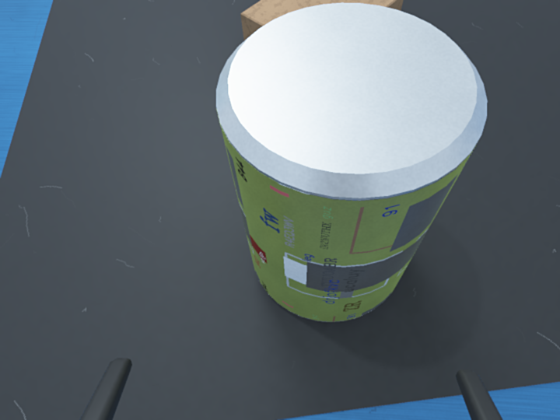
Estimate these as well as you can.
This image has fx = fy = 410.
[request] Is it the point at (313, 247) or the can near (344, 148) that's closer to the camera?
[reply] can near (344, 148)
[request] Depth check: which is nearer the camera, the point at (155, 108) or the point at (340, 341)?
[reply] point at (340, 341)
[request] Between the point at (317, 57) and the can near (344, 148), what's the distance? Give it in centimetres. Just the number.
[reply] 3.3
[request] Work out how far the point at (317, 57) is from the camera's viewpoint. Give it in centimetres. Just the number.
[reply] 11.4
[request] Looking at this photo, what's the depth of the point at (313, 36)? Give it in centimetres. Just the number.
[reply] 11.9
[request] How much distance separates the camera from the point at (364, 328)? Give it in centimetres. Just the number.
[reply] 18.4
